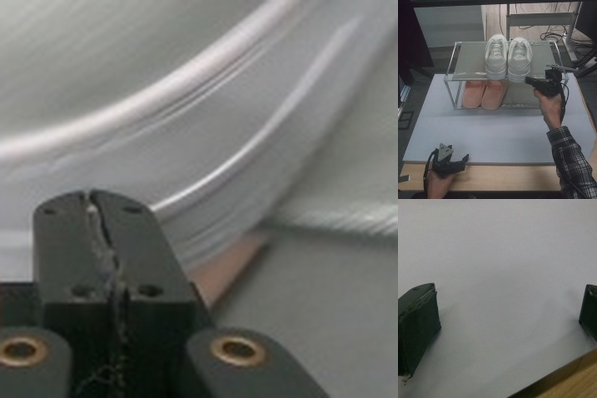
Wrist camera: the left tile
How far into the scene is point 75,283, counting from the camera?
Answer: The depth is 8.5cm.
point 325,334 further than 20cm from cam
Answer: yes
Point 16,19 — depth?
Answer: 10.2cm.
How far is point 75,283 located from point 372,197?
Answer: approx 7.3cm
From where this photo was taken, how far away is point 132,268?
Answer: The camera is 8.8cm from point 132,268.
